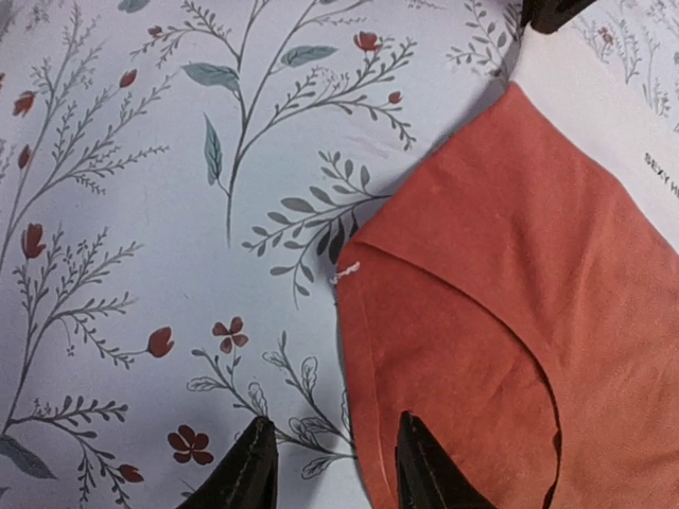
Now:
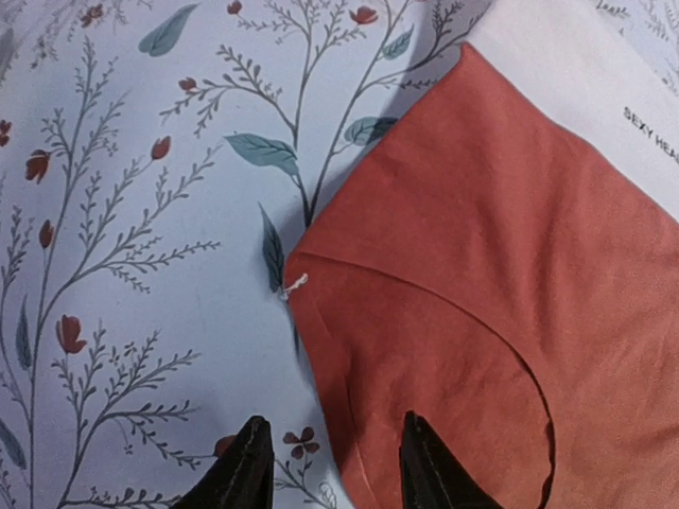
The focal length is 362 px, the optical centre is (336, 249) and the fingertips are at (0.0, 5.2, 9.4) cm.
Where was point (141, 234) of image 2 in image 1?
[104, 146]
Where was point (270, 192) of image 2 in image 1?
[214, 105]
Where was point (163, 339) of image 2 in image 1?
[112, 234]
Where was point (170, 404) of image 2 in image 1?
[110, 298]
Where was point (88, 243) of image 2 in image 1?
[59, 158]
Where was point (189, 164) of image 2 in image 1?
[149, 88]
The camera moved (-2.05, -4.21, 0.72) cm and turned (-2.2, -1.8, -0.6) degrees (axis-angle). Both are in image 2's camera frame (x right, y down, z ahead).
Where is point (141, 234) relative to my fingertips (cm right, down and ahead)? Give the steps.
Same point in image 1: (104, 146)
Lens distortion: too large to triangulate
Estimated depth ≈ 11.6 cm
Right of the camera ≈ -6.9 cm
Down from the camera ≈ -0.5 cm
From the fingertips = (right, down, depth) − fingertips = (-6.9, -0.5, 11.6) − (0.0, 5.2, 9.4) = (-6.9, -5.7, 2.2) cm
If I closed now, would that point be between the fingertips? no
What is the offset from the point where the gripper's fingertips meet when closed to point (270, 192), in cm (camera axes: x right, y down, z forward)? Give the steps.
Same point in image 1: (214, 105)
Lens distortion: too large to triangulate
Estimated depth ≈ 11.9 cm
Right of the camera = (x − centre x) × depth / focal length = (270 − 336) × 11.9 / 362 = -2.2 cm
Down from the camera = (y − centre y) × depth / focal length = (192 − 249) × 11.9 / 362 = -1.9 cm
From the fingertips = (right, down, depth) − fingertips = (-2.2, -1.9, 11.9) − (0.0, 5.2, 9.4) = (-2.2, -7.1, 2.5) cm
If I closed now, would that point be between the fingertips? no
